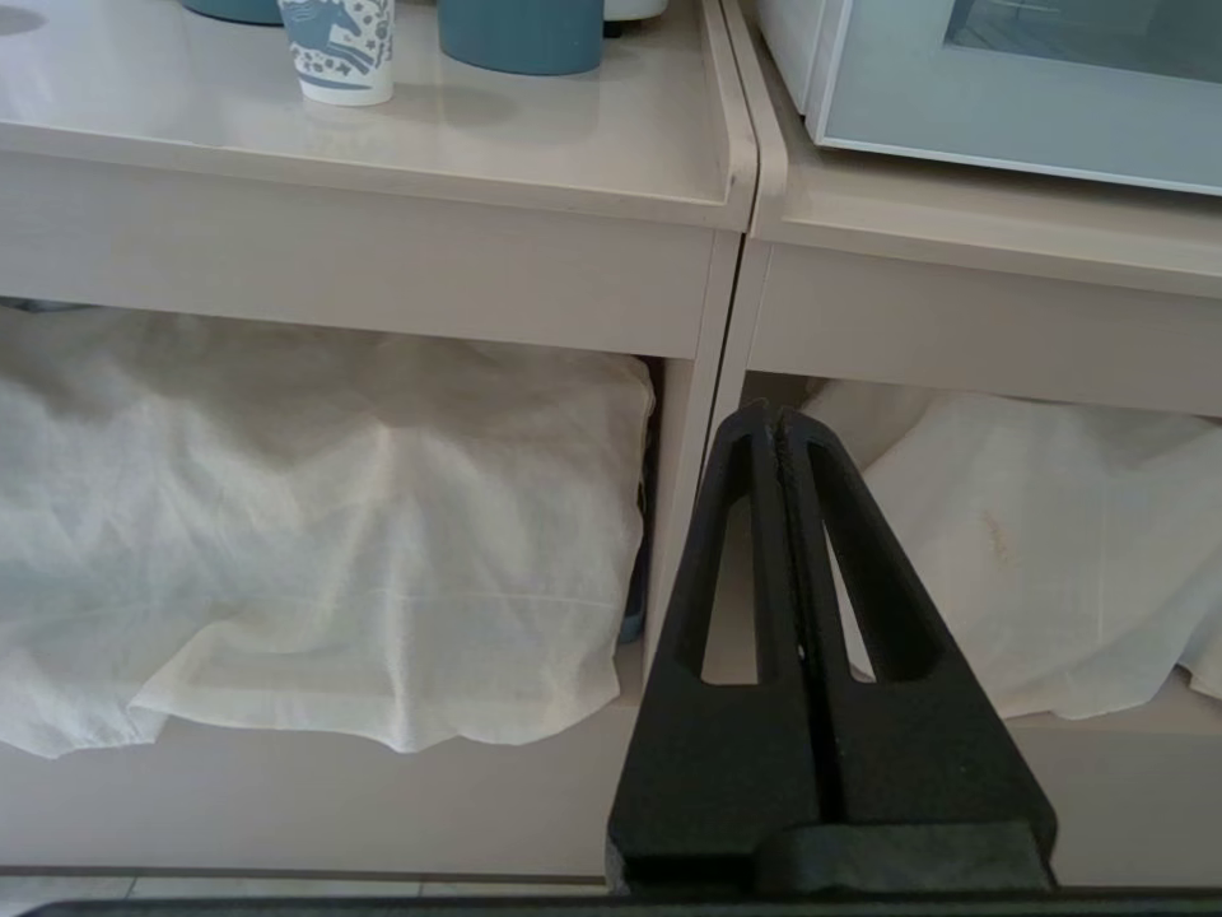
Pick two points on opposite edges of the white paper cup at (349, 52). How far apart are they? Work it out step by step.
Real size ≈ 5.4 cm
Edge pixels: (292, 52), (392, 52)
Apparent size = 392 - 292 = 100 px
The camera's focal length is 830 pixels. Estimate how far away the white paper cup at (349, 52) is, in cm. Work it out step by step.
Depth = focal length × real size / apparent size = 830 × 5.4 / 100 = 44.8 cm
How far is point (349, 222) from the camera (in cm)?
44.8
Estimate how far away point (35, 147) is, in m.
0.414
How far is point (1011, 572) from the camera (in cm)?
77.7
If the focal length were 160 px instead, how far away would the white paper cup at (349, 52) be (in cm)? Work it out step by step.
Depth = focal length × real size / apparent size = 160 × 5.4 / 100 = 8.6 cm
